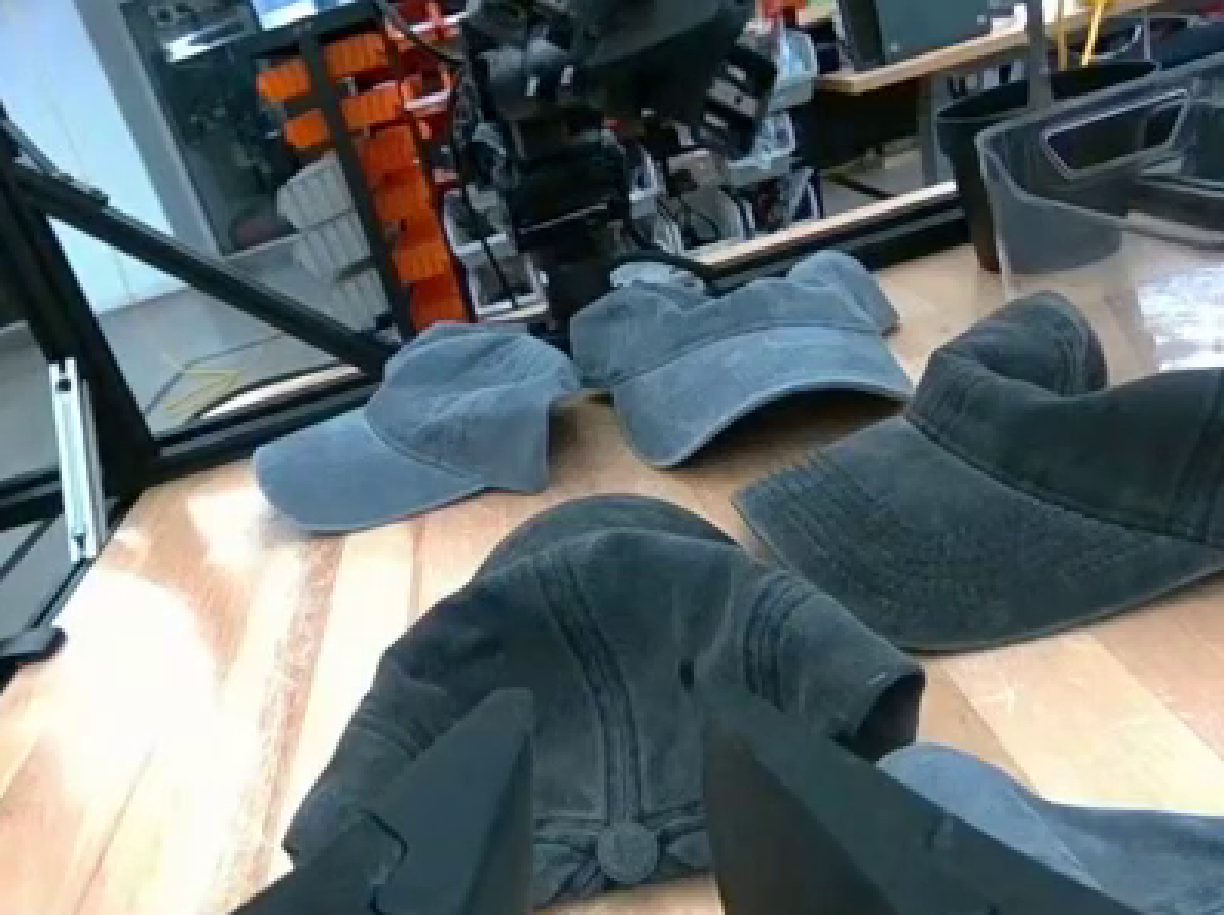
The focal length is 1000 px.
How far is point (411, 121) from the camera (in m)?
2.427
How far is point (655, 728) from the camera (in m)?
0.298
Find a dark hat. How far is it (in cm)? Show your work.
Pixel: (615, 614)
Endpoints: (481, 569), (675, 873)
Span in the image = sqrt((675 - 481)^2 + (873 - 569)^2) = 361 px
True span: about 11.9 cm
Distance from the camera = focal length * true span / span in the image = 1000 * 11.9 / 361 = 33.0 cm
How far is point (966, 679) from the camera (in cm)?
32.0
